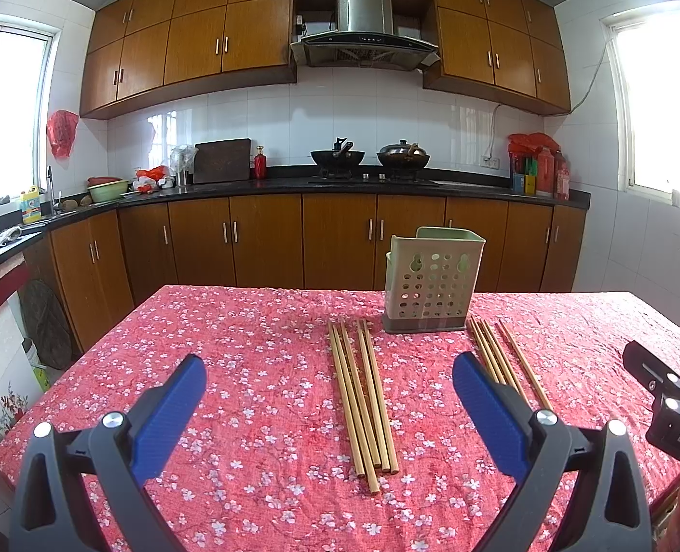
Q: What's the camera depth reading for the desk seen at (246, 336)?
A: 0.404 m
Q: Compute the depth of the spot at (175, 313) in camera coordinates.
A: 0.453 m
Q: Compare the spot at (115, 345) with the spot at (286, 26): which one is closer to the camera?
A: The spot at (115, 345)
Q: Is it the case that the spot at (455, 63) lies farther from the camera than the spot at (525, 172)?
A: No
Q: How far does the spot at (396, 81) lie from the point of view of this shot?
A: 1.737 m
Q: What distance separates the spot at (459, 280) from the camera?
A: 0.397 m
